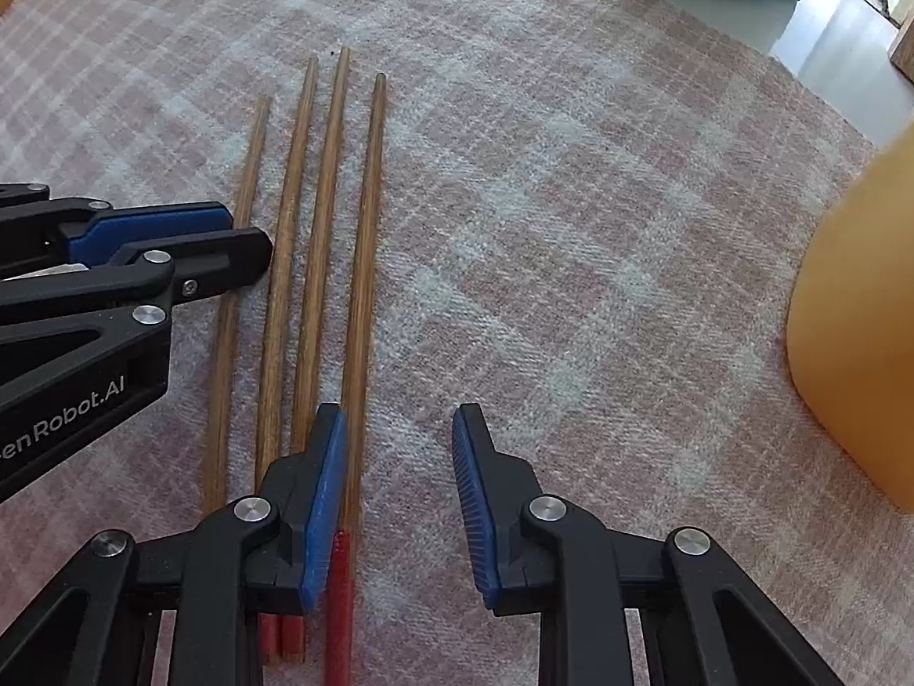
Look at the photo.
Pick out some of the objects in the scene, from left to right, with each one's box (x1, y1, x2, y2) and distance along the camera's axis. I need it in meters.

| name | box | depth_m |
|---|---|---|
| wooden chopstick | [201, 95, 272, 518] | 0.135 |
| wooden chopstick | [255, 56, 319, 664] | 0.135 |
| wooden chopstick | [280, 47, 350, 663] | 0.139 |

